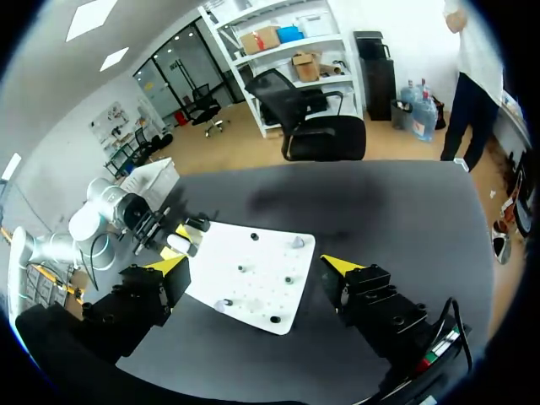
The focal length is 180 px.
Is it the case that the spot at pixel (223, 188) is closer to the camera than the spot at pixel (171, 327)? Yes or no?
no
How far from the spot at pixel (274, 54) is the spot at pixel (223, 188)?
74.2 inches
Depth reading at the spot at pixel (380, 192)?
10.7 inches
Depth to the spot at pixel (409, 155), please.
43.9 inches
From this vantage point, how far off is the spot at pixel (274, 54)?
59.1 inches
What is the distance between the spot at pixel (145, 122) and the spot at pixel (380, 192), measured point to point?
195.5 inches
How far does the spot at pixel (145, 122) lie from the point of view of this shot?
142.2 inches
